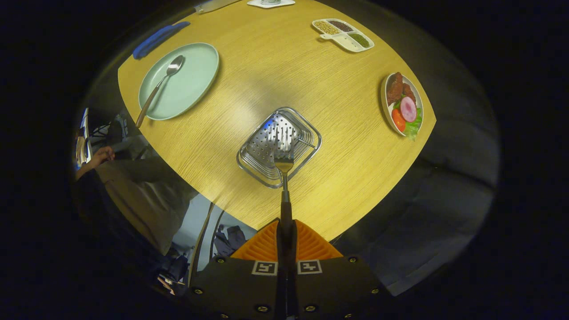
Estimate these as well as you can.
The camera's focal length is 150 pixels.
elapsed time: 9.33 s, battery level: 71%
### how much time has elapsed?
9.33 s

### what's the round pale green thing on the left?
it's a plate with a spoon resting on it.

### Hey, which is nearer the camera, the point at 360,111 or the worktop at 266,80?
Pretty sure it's the worktop at 266,80.

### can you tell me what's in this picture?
a gripper holds a utensil over a metal tray on a wooden table, with a pale green plate, a bowl of colourful food and a divided white dish around it.

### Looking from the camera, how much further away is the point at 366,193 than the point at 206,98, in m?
Around 0.132 metres, I think.

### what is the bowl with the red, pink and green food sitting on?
the wooden table

